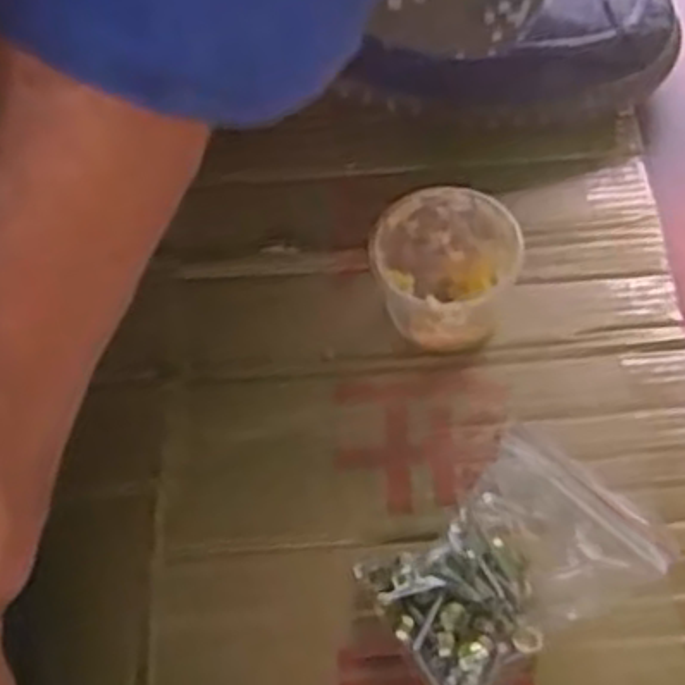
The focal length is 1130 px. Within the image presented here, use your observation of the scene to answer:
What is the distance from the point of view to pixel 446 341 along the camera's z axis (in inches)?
16.57

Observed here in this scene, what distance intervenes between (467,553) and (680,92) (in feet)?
0.823

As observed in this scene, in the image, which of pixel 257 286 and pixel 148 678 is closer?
pixel 148 678

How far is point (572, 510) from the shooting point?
0.344 meters

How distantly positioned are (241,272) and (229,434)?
74 mm

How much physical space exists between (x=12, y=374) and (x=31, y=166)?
0.044 metres

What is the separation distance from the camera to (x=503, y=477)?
36.0cm

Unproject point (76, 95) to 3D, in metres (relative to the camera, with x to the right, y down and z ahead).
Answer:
(-0.055, -0.052, 0.238)

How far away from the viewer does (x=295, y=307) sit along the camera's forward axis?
0.435 m

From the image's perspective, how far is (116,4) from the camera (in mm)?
234

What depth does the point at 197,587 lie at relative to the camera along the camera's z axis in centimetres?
37.7

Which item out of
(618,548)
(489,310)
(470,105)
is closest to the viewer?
(618,548)

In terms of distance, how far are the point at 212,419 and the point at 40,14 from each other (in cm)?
20.2

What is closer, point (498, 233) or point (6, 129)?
point (6, 129)

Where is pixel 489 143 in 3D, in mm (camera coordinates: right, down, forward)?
(62, -84, 477)

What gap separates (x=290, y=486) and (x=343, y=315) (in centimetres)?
7.3

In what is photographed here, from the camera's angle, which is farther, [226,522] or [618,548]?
[226,522]

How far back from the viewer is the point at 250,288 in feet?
1.460

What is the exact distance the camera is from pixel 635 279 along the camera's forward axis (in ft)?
1.420

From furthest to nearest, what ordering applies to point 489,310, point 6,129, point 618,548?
point 489,310 > point 618,548 > point 6,129

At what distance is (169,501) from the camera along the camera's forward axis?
393 mm

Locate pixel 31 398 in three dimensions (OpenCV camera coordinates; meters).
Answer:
(-0.066, 0.012, 0.240)

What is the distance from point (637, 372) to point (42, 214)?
0.798ft
